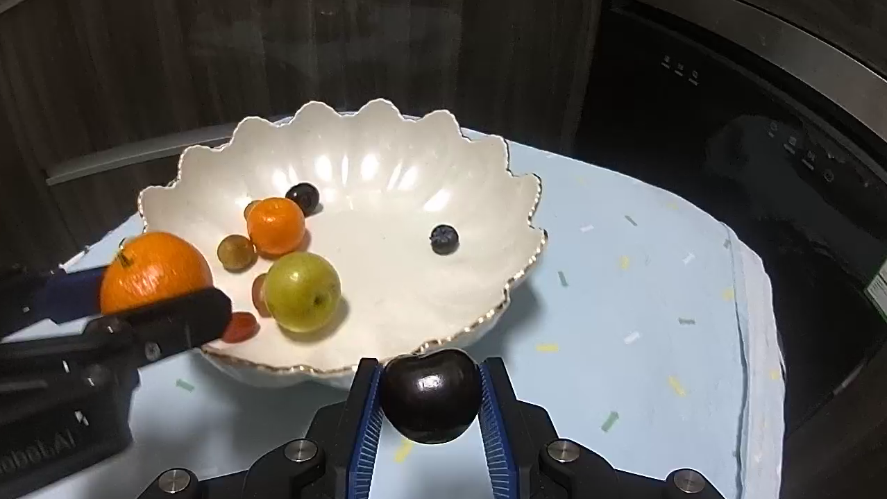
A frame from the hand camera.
**Taking x to grow rightward, would the offset dx = x_centre - x_object for the green fruit located at (302, 291) be positive or negative?
A) negative
B) positive**
B

**For a person standing where the camera is and facing the same way, which hand, right or left, is farther from the green fruit located at (302, 291)?
A) left
B) right**
B

**Reading the picture as a north-up map, is the dark cherry located at (429, 398) further north than the green fruit located at (302, 291)?
A) yes
B) no**
B

**With a gradient filter shading the upper part of the frame, which of the dark cherry located at (429, 398) or the green fruit located at (302, 291) receives heavier shading?
A) the green fruit
B) the dark cherry**
A

**Would the dark cherry located at (429, 398) need a longer hook than the green fruit located at (302, 291) to pull it in to the camera?
A) no
B) yes**
A

